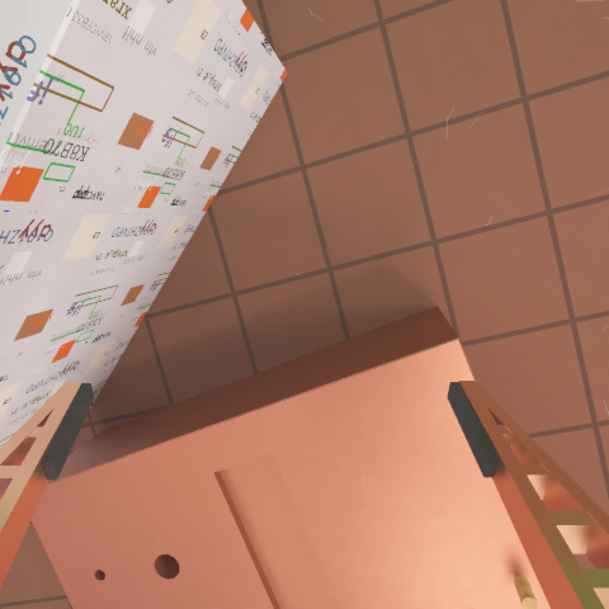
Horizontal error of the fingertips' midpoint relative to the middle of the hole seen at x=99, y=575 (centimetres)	13.6 cm
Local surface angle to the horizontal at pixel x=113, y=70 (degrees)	90 degrees
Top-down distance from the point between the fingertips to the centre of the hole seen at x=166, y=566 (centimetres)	11.2 cm
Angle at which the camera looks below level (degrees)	78 degrees
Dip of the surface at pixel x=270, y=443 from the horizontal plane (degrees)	0 degrees
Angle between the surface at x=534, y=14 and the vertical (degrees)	90 degrees
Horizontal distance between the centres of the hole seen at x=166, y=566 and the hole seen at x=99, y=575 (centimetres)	3.0 cm
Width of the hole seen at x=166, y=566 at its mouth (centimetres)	1.1 cm
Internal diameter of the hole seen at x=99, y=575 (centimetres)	0.5 cm
